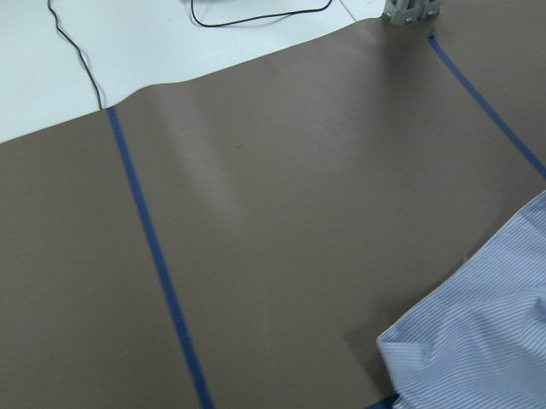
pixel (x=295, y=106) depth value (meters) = 0.457
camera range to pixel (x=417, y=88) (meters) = 0.463
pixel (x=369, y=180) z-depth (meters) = 0.411
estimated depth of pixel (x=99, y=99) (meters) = 0.615
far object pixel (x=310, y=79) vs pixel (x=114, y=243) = pixel (x=310, y=79)
